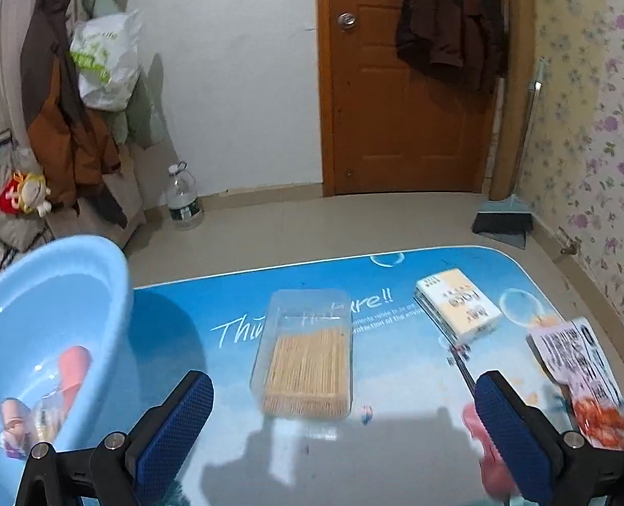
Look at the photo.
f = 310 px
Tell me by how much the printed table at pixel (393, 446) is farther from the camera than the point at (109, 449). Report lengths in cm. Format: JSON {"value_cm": 10.1}
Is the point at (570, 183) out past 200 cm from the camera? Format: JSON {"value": false}
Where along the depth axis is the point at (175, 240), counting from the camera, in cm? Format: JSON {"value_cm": 141.6}
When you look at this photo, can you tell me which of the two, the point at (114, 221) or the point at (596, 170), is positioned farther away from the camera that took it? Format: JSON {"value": "point at (114, 221)"}
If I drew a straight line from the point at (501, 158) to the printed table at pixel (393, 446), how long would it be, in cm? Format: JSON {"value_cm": 162.9}
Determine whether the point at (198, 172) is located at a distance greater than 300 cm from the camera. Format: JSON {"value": false}
